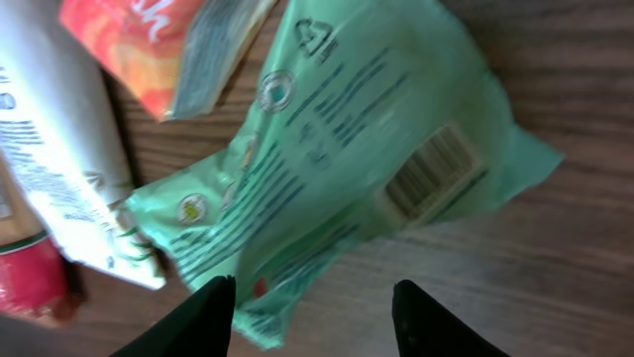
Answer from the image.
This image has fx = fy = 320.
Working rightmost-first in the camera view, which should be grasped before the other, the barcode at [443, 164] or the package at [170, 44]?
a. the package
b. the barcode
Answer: b.
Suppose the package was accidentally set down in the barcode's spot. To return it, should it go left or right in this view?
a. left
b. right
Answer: a.
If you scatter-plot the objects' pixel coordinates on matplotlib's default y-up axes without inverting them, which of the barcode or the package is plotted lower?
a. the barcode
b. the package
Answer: b.
